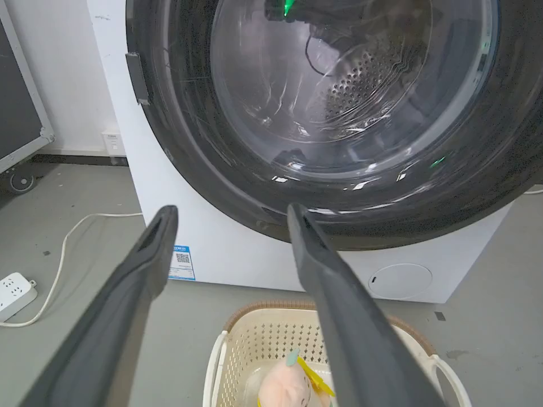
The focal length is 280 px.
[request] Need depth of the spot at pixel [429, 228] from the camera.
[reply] 0.400 metres
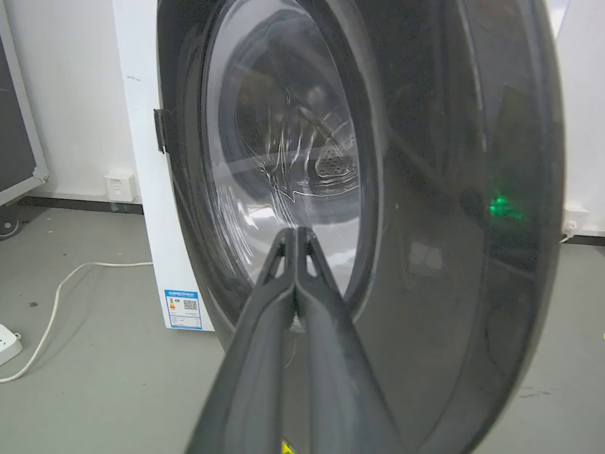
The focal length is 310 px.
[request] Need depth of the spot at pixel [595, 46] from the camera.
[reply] 0.828 metres
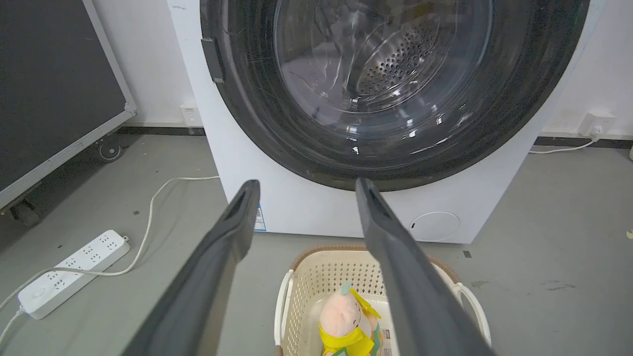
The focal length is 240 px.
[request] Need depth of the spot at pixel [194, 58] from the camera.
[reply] 0.375 metres
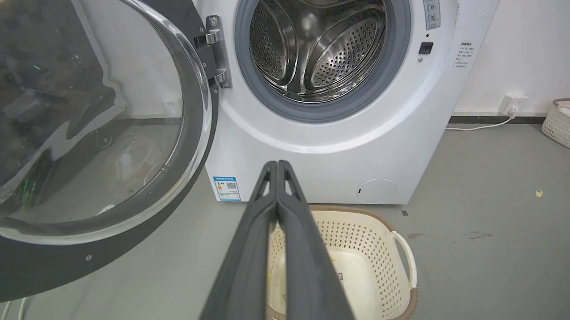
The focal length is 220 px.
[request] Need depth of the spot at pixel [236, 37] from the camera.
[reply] 0.419 metres
